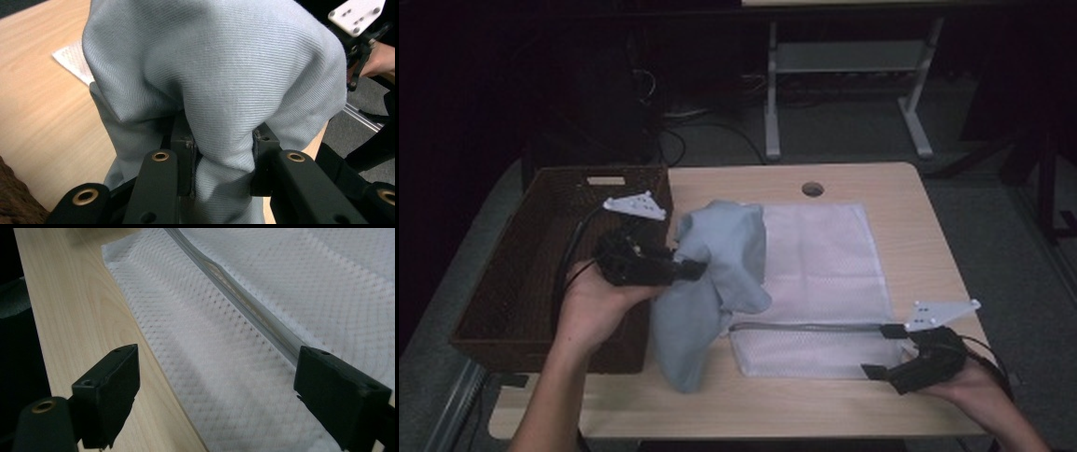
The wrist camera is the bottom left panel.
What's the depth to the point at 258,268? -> 19.3 cm
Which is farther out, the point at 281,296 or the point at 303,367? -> the point at 281,296
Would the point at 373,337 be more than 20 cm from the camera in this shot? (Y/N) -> N
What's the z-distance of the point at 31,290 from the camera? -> 23.4 cm
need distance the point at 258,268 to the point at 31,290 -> 25.6 cm
